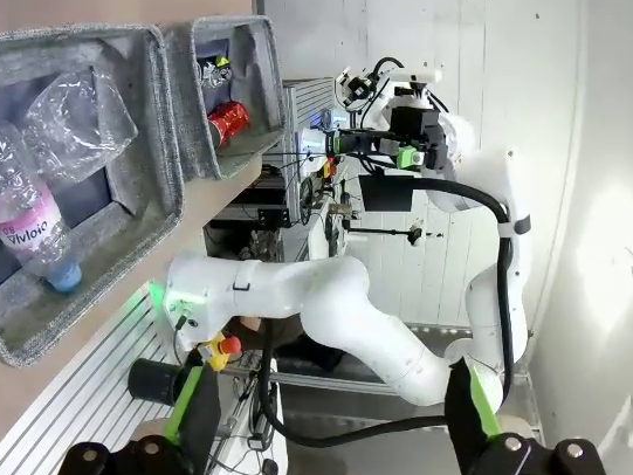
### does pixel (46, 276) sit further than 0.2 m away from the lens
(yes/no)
Yes.

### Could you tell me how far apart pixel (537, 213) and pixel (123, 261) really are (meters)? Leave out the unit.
3.491

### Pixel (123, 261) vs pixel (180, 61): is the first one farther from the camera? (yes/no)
No.

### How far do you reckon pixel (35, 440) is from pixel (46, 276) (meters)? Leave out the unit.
0.319

